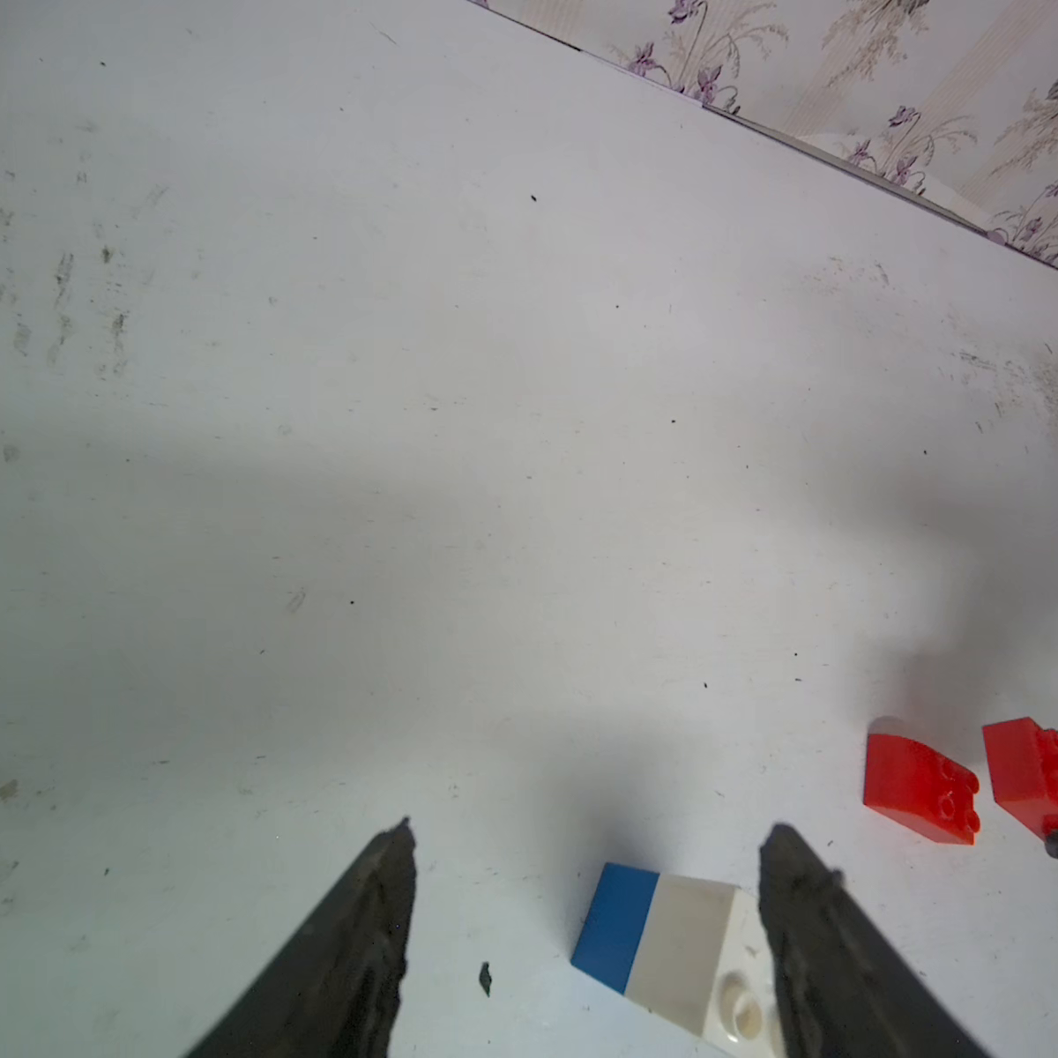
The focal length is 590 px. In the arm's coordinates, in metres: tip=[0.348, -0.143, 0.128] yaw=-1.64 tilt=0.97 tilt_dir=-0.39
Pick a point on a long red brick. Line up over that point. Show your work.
Long red brick: pixel (1030, 772)
Where the gripper would land: (436, 834)
Offset right in the image: about 0.239 m
Offset up in the image: about 0.021 m
Image right, in the arm's axes = (cos(yaw), sin(yaw)) = (cos(-1.64), sin(-1.64)) = (-0.069, -0.998)
Image up, in the arm's axes = (-sin(yaw), cos(yaw)) = (0.998, -0.069)
Move = offset right * image right + offset up * image up = 0.239 * (-0.069, -0.998) + 0.021 * (0.998, -0.069) = (0.004, -0.240) m
New position = tip + move = (0.348, -0.143) + (0.004, -0.240) = (0.352, -0.383) m
Distance to move = sqrt(0.004^2 + (-0.240)^2) = 0.240 m
Lined up before the move (within 0.02 m)? 0.240 >= 0.02, so no
